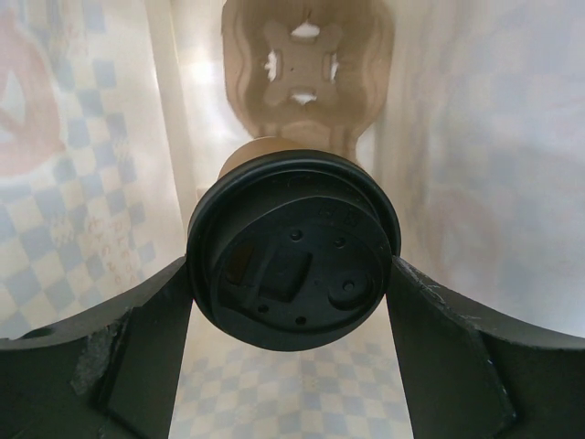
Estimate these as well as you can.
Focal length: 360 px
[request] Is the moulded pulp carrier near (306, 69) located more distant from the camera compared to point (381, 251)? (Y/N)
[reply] Y.
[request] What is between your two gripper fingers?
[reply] A cup with a black lid
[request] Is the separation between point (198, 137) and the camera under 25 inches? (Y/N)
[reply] Y.
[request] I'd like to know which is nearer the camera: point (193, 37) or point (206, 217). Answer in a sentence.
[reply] Point (206, 217) is in front.
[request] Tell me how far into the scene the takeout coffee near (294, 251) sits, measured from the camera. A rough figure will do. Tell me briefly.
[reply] Depth: 5 inches.
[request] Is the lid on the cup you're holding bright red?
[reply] No, the lid on the cup is black.
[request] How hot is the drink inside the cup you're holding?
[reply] Can't tell from the photo
